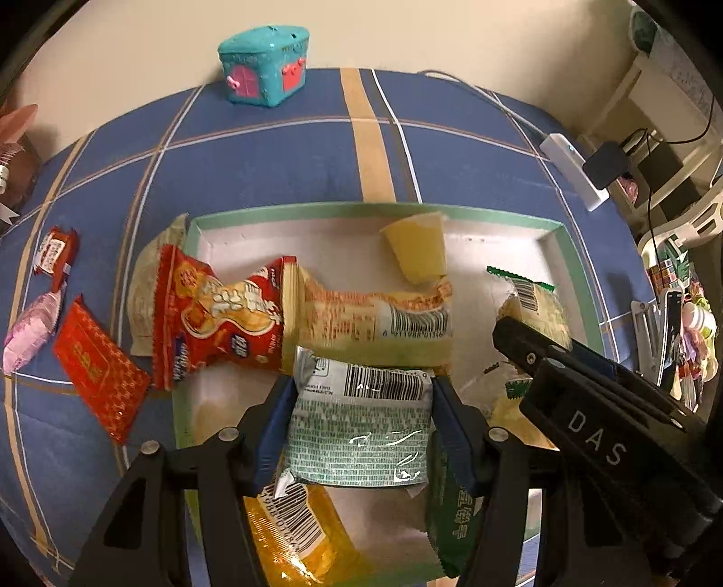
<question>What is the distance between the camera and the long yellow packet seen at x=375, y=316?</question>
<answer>About 12.9 cm</answer>
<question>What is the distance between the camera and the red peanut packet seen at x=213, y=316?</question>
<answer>About 11.6 cm</answer>
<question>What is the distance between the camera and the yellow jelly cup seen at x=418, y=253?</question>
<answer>About 16.2 cm</answer>
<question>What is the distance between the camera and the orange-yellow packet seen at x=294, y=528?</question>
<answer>About 9.5 cm</answer>
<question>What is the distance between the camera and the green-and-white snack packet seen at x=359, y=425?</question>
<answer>About 9.4 cm</answer>
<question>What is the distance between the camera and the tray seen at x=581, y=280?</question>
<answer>About 18.1 cm</answer>
